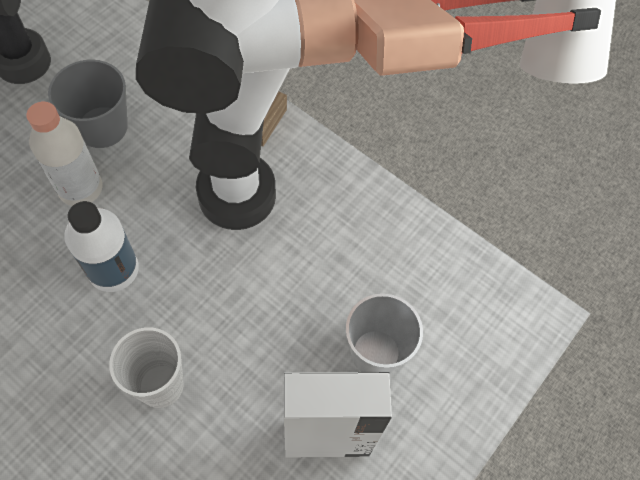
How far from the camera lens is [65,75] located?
0.858 meters

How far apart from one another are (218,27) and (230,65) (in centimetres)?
2.6

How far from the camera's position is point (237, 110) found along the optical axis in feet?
2.197

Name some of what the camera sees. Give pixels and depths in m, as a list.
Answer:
- bottle (63, 155): 0.766 m
- cup (383, 333): 0.798 m

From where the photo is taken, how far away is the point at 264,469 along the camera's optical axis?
0.733 m

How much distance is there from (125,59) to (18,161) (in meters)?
0.199

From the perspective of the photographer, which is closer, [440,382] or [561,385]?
[440,382]

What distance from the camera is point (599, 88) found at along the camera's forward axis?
209.9 centimetres

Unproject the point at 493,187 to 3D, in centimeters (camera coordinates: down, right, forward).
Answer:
(-14.2, 47.1, 193.6)

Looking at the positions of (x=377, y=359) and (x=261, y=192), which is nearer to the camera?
(x=377, y=359)

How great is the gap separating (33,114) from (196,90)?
12.62 inches

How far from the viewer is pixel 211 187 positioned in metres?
0.837

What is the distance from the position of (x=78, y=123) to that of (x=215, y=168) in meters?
0.203

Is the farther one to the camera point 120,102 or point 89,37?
point 89,37

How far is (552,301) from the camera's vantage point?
82.7cm

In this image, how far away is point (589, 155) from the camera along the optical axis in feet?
6.539

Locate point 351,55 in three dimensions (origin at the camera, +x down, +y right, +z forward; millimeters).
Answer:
(-134, 23, 518)

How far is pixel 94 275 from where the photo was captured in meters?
0.771
